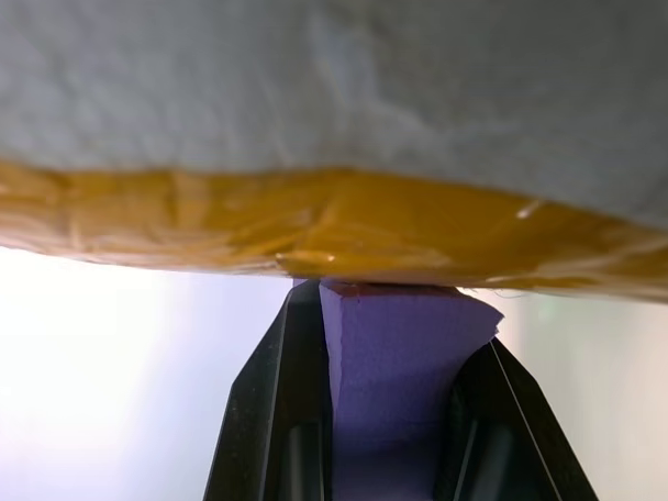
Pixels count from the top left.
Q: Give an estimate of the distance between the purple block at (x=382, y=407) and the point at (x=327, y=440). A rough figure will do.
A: 10 millimetres
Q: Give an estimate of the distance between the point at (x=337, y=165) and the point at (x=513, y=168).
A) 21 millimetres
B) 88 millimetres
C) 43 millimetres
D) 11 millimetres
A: A
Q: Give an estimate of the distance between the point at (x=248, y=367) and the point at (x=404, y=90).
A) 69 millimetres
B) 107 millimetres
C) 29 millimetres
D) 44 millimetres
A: D
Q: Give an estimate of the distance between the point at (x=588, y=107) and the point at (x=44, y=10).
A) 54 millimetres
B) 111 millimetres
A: A
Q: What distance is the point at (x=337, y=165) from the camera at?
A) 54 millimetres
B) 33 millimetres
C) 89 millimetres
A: A
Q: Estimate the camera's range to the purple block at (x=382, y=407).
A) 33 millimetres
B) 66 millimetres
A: B
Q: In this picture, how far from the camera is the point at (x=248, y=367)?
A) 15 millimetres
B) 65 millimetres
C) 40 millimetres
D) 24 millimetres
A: B
